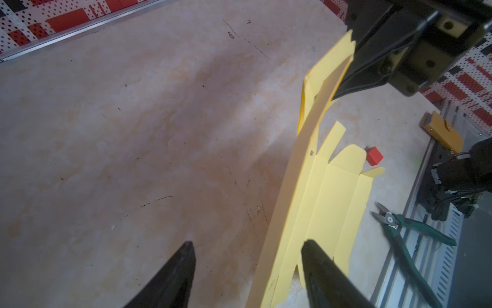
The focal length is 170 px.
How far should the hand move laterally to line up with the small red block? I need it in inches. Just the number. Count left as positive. -11.3
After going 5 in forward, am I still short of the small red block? yes
